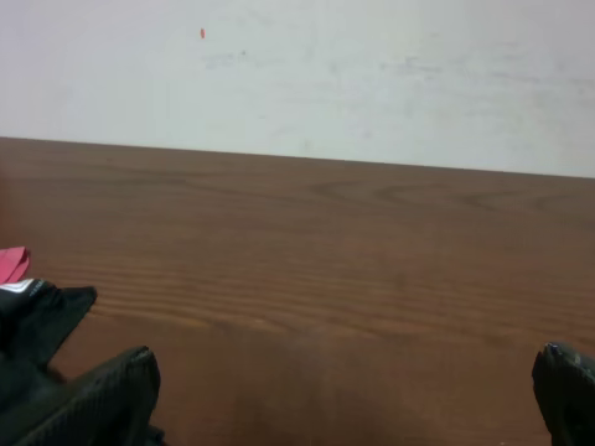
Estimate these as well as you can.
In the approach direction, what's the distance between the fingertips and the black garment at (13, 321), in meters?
0.162 m in the pointing direction.
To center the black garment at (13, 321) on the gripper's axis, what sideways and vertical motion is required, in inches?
It's 9.8 in to the left and 4.9 in down in the gripper's frame.
